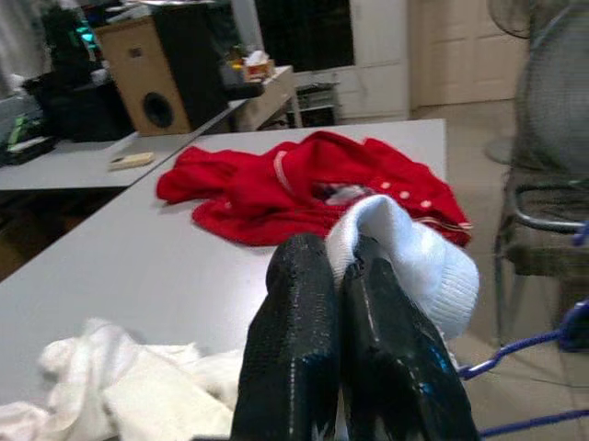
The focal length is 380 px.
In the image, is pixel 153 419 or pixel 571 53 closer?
pixel 153 419

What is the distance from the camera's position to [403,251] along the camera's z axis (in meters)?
0.096

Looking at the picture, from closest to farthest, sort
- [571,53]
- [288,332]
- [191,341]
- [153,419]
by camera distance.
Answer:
[288,332] → [153,419] → [191,341] → [571,53]

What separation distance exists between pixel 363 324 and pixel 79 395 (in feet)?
1.275

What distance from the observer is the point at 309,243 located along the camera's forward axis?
3.32 inches

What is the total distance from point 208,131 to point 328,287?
1142 millimetres

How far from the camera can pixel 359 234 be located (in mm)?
86

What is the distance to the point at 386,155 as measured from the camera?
713 mm

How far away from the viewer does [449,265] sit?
0.109 meters

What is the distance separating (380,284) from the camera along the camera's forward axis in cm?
6.9

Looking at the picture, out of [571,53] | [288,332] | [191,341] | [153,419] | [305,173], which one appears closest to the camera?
[288,332]

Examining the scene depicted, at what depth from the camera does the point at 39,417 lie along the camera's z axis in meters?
0.342

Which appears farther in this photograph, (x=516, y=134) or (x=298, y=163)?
(x=516, y=134)

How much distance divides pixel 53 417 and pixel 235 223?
1.166 feet

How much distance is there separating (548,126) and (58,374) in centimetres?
107.0

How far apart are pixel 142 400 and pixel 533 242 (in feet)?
3.106

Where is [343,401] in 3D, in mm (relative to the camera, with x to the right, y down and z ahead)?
(8, 32, 67)

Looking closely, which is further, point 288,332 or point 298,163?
point 298,163

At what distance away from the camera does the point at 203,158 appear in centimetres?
75.7

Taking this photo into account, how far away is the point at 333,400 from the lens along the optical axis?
0.062 metres

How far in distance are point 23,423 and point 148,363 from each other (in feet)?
0.363

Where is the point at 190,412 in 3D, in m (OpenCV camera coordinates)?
(-0.094, 0.166, 0.327)

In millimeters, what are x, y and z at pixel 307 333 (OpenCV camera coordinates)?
(2, 18, 61)
